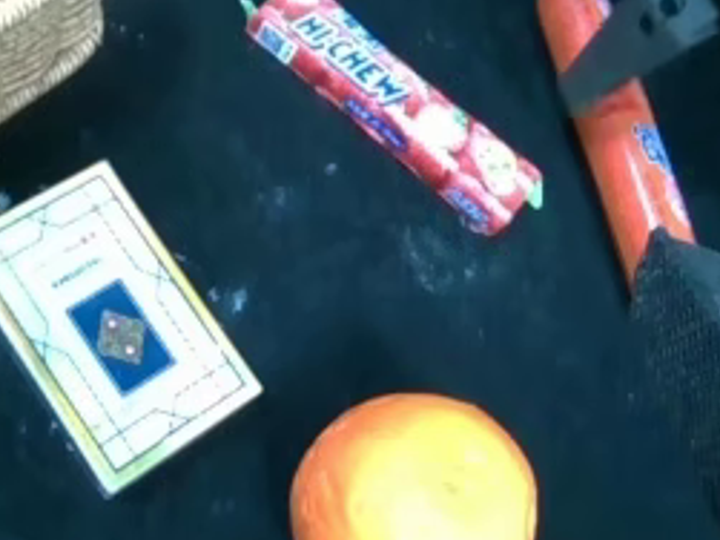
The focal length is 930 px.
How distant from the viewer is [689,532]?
360 millimetres

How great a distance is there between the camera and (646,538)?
353mm

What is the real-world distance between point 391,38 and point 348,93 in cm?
4.7

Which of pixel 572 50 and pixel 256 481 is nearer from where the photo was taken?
pixel 256 481

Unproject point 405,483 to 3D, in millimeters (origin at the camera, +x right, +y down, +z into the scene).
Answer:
(12, 59, 257)

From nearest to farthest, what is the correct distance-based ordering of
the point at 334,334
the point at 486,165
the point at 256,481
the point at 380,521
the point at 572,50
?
the point at 380,521
the point at 256,481
the point at 334,334
the point at 486,165
the point at 572,50

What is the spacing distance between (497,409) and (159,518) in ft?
0.428

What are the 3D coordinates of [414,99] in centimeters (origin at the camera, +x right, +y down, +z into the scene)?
(1.9, -6.3, 35.6)

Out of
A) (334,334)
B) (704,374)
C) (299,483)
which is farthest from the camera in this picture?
(334,334)

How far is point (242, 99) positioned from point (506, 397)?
0.148 m

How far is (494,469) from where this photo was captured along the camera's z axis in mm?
266

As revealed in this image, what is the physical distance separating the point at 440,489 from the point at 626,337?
0.149 metres

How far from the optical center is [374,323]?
0.342 metres

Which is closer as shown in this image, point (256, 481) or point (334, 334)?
point (256, 481)

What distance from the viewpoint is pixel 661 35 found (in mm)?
325

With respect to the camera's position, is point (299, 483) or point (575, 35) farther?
point (575, 35)

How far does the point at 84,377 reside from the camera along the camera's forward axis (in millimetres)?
282

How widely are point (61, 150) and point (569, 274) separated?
200mm

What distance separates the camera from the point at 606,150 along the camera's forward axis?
15.10 inches

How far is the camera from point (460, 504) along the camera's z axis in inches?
10.18

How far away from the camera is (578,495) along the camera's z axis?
0.349 metres

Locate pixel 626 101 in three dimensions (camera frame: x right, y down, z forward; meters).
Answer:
(0.102, -0.065, 0.386)

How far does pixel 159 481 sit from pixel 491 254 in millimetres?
155
